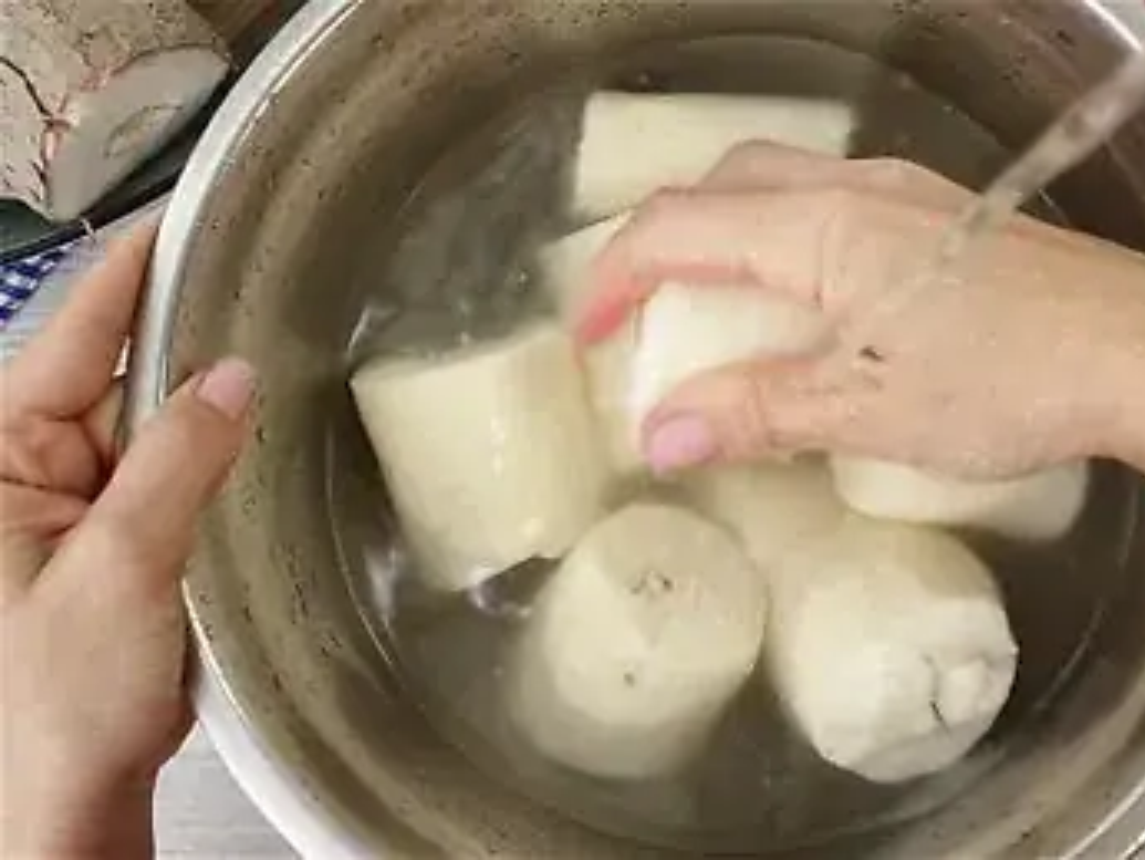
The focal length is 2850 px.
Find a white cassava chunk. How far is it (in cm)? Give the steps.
Location: (638, 645)
Edges: (562, 762), (718, 526)
Apparent size = sqrt((718 - 562)**2 + (762 - 526)**2) = 283 px
Physical size ~ 7.0 cm
Depth = focal length * physical size / apparent size = 2850 * 7.0 / 283 = 70.5 cm
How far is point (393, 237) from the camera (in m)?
0.77
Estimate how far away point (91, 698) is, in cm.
63.9
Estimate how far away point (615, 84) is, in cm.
78.2
